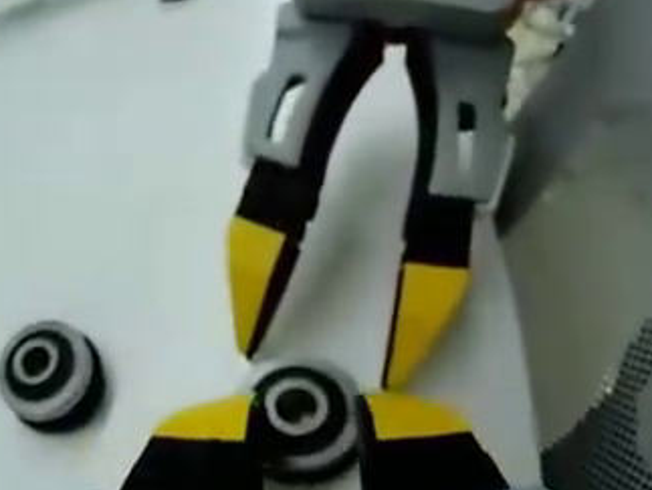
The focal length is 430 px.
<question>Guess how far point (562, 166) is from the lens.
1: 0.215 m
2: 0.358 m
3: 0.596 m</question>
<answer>1: 0.215 m</answer>
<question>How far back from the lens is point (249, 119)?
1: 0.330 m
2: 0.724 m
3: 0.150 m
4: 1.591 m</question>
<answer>3: 0.150 m</answer>
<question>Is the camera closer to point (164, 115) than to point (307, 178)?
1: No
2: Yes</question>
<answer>1: No</answer>
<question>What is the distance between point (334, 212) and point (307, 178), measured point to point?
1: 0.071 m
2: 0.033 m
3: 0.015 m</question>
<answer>1: 0.071 m</answer>
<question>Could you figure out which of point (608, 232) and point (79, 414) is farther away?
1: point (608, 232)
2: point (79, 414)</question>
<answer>1: point (608, 232)</answer>
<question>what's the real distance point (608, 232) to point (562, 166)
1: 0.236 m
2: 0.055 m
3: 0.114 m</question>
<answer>2: 0.055 m</answer>
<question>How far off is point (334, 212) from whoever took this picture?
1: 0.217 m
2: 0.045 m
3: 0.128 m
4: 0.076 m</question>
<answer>1: 0.217 m</answer>
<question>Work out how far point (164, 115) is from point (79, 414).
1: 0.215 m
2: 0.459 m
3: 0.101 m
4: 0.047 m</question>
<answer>1: 0.215 m</answer>
